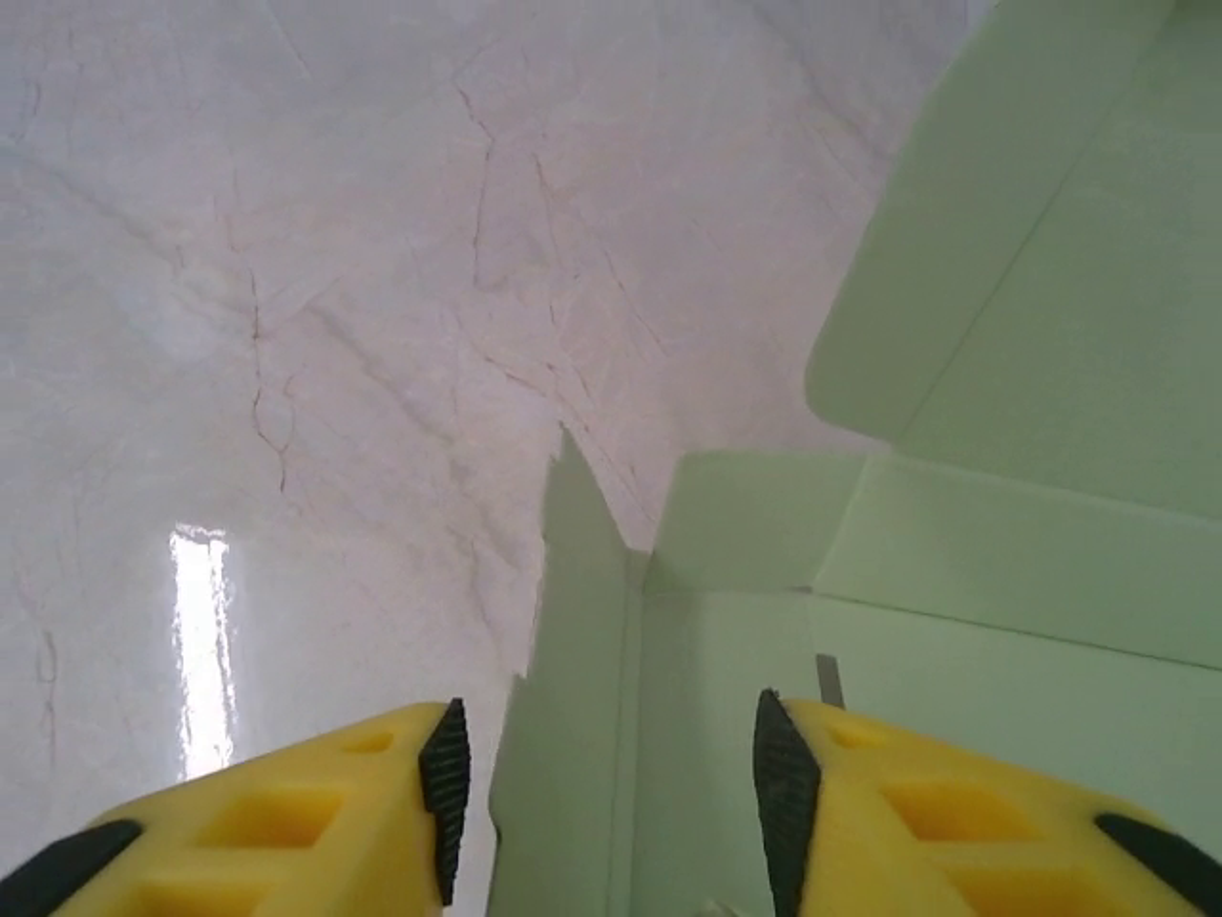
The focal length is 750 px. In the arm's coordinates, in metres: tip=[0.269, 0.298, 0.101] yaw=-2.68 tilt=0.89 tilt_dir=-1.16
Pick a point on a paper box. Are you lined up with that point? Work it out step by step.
Paper box: at (993, 554)
Going straight down, the gripper lands at: (596, 768)
Gap right in the image ≈ 0.087 m
Gap up in the image ≈ 0.042 m
Image right, in the arm's axes = (cos(yaw), sin(yaw)) = (cos(-2.68), sin(-2.68)) = (-0.895, -0.445)
Image up, in the arm's axes = (-sin(yaw), cos(yaw)) = (0.445, -0.895)
Move = gap right × image right + gap up × image up = 0.087 × (-0.895, -0.445) + 0.042 × (0.445, -0.895) = (-0.059, -0.076) m
Goal = tip + move = (0.269, 0.298) + (-0.059, -0.076) = (0.210, 0.222) m
Distance to move = √((-0.059)² + (-0.076)²) = 0.096 m
Lined up (within 0.02 m)? 0.096 ≥ 0.02, so no
